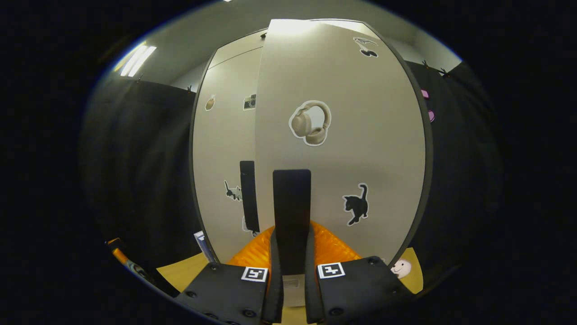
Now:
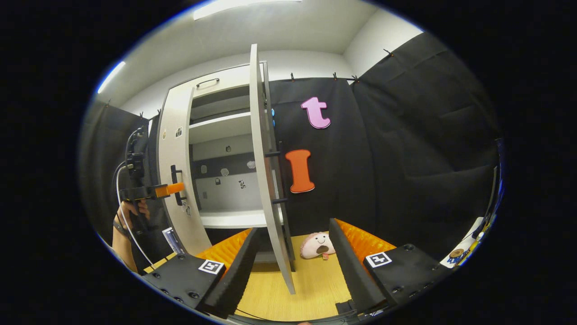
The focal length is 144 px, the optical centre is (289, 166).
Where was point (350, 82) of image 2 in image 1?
[441, 74]
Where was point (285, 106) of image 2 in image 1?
hidden
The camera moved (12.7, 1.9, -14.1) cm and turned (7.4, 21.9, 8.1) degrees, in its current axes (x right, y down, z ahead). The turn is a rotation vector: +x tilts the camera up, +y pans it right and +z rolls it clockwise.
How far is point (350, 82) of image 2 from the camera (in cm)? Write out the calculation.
Match in image 1: (441, 74)
Lens distortion: too large to triangulate
Estimated depth ≈ 55.2 cm
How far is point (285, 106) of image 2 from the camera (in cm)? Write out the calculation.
Match in image 1: hidden, so can't triangulate
Estimated depth ≈ 54.2 cm
